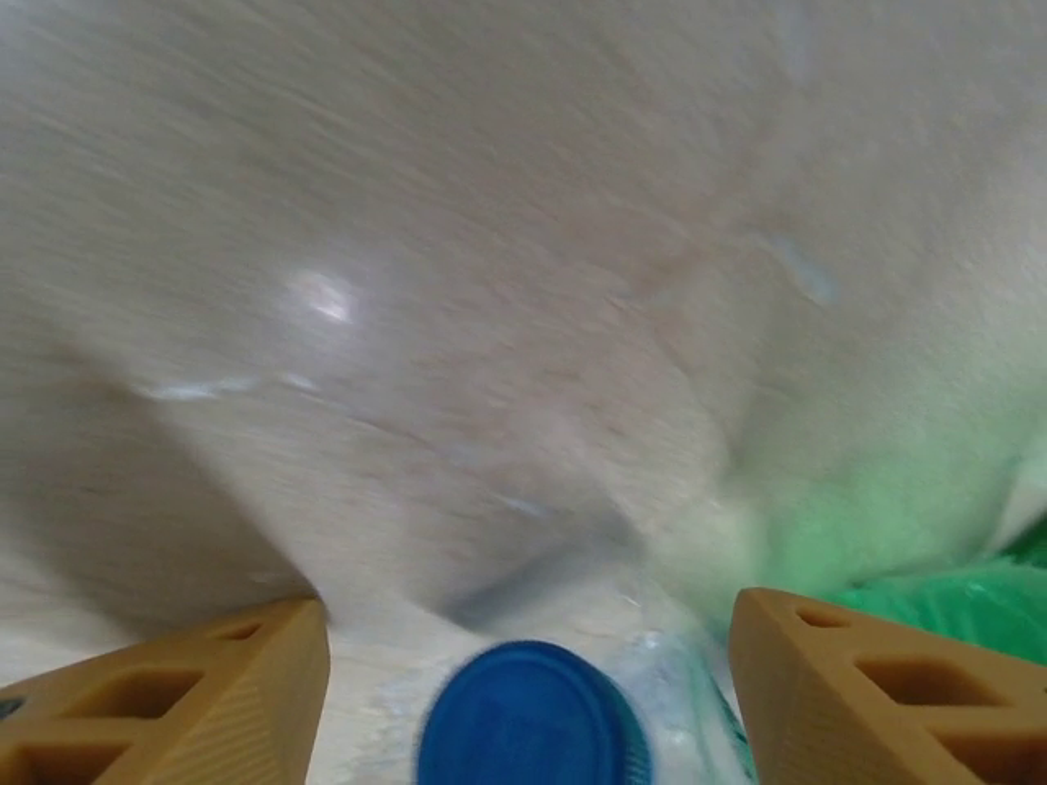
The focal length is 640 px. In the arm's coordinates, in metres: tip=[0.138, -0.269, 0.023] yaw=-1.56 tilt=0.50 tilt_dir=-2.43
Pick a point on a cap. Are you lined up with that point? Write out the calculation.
Cap: at (529, 715)
Going straight down, the gripper lands at: (522, 621)
Error right in the image: about -0.003 m
Error up in the image: about -0.005 m
Image right, in the arm's axes = (cos(yaw), sin(yaw)) = (cos(-1.56), sin(-1.56)) = (0.011, -1.000)
Image up, in the arm's axes = (-sin(yaw), cos(yaw)) = (1.000, 0.011)
Move = error right * image right + error up * image up = -0.003 * (0.011, -1.000) + (-0.005) * (1.000, 0.011) = (-0.005, 0.003) m
New position = tip + move = (0.138, -0.269) + (-0.005, 0.003) = (0.133, -0.266) m
Length of the move = sqrt((-0.005)^2 + 0.003^2) = 0.006 m
Lined up (within 0.02 m)? 0.006 < 0.02, so yes
